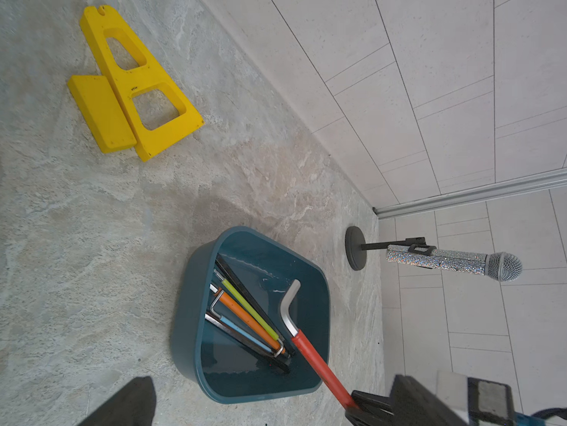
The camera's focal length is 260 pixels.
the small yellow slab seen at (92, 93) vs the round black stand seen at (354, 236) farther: the round black stand
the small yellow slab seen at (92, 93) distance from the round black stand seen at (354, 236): 23.3 in
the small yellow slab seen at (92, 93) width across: 1.3 in
